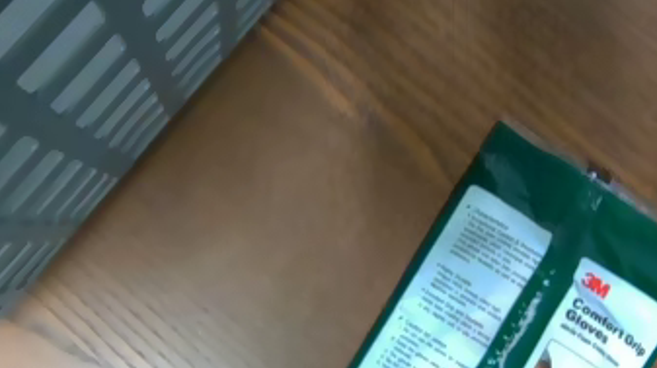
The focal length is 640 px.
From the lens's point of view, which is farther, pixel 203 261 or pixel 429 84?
pixel 429 84

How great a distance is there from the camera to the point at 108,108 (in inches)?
8.09

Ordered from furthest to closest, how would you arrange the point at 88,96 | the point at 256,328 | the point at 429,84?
the point at 429,84 → the point at 256,328 → the point at 88,96

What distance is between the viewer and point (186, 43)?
8.95 inches

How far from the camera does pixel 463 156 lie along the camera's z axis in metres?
0.345

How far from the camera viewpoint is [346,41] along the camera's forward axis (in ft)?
1.154

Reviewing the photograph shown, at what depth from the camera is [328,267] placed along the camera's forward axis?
332mm

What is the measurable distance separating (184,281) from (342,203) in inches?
3.63

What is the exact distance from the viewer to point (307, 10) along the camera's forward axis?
35.3 cm

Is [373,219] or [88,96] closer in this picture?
[88,96]

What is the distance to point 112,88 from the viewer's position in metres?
0.195

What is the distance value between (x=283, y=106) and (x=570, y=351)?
19.7cm

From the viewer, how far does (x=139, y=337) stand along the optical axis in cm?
32.2

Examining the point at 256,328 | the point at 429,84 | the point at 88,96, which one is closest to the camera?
the point at 88,96

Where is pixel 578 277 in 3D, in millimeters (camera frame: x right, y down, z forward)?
(131, 49, 328)

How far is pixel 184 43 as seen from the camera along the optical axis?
225 mm

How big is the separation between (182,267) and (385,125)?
13.2cm

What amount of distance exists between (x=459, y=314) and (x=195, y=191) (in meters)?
0.151

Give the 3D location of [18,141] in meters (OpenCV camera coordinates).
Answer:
(-0.082, -0.011, 0.167)

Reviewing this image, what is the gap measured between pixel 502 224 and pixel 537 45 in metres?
0.104

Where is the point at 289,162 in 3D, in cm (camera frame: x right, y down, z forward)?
(-2.1, -1.1, 34.0)

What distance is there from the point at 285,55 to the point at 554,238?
6.85 inches

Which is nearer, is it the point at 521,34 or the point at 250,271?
the point at 250,271
